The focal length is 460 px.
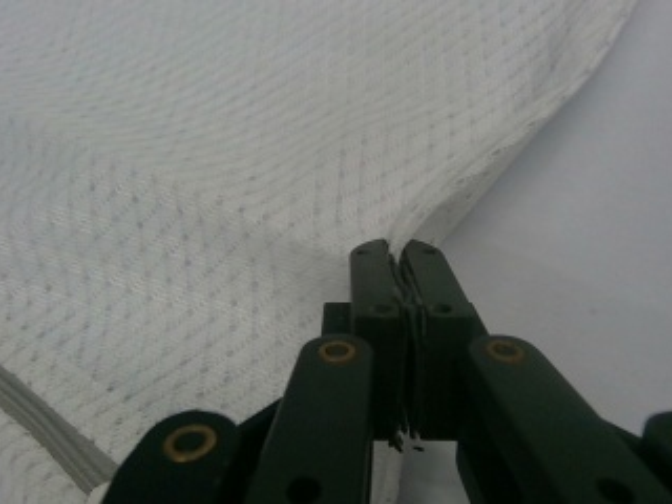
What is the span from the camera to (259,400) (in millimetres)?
111

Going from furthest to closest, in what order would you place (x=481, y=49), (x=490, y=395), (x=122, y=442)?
1. (x=481, y=49)
2. (x=122, y=442)
3. (x=490, y=395)

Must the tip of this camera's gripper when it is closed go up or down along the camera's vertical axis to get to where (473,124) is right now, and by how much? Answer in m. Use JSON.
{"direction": "up", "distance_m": 0.044}

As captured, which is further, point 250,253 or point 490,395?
point 250,253

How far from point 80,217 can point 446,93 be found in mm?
128

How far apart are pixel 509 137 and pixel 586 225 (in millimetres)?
34

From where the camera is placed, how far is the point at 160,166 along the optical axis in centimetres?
16.2

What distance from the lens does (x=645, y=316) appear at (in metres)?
0.117

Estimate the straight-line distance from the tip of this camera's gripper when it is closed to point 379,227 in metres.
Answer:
0.019

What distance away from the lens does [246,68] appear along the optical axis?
0.175 meters

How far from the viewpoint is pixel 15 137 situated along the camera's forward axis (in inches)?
7.08

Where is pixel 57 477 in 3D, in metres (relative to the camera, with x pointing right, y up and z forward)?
(-0.066, -0.054, 0.110)

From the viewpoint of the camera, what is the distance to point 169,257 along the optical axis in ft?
0.458

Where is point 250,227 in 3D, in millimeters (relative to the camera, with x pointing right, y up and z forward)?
(-24, 7, 133)

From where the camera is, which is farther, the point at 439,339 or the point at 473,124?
the point at 473,124

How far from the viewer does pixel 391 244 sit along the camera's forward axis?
11.8cm

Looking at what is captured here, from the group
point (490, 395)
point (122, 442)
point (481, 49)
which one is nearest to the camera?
point (490, 395)

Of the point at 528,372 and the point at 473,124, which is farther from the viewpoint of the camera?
the point at 473,124

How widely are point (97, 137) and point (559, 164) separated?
16.1cm

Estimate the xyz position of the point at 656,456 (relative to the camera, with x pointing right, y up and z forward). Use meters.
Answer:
(0.039, -0.025, 0.053)

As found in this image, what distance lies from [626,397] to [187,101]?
0.568 feet

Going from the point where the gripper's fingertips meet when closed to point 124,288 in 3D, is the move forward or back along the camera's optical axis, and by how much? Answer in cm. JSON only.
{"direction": "forward", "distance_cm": 2.8}

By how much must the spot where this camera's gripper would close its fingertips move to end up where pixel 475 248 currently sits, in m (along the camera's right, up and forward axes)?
(0.025, 0.007, 0.013)

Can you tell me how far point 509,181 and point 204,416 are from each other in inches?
4.08

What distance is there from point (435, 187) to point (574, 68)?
6.3 cm

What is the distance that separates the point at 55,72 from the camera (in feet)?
0.634

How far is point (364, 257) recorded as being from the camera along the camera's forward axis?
3.81 inches
